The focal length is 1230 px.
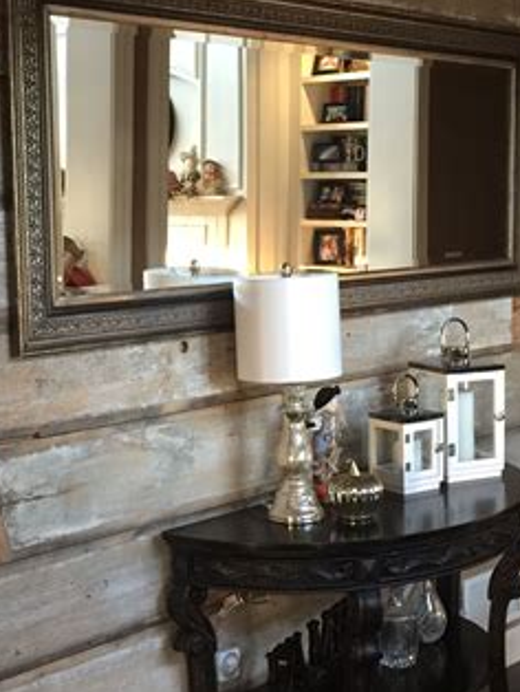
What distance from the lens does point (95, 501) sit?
2657 millimetres

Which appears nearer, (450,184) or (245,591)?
(245,591)

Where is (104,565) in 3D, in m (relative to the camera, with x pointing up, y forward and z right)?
(-0.48, 2.68, -0.34)

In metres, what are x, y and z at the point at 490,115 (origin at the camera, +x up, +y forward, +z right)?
(0.68, 3.65, 0.68)

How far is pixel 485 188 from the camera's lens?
3647mm

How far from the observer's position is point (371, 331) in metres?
3.33

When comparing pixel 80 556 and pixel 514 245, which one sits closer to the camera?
pixel 80 556

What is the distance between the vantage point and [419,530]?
2.77 meters

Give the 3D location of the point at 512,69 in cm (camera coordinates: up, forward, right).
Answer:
(83, 369, 76)

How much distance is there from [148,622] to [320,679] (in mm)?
494

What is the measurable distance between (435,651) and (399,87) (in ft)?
4.92

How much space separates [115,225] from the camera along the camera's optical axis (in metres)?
2.64

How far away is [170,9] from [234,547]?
46.9 inches

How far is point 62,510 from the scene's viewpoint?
2597 millimetres

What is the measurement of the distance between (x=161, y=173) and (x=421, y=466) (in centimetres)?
100

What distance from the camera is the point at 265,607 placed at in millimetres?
3081

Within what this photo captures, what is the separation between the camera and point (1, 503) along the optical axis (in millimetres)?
2485

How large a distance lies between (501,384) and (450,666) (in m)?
0.74

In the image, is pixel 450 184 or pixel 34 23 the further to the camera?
pixel 450 184

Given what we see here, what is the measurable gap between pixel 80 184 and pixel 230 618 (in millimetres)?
1143

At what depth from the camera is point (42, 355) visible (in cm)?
254
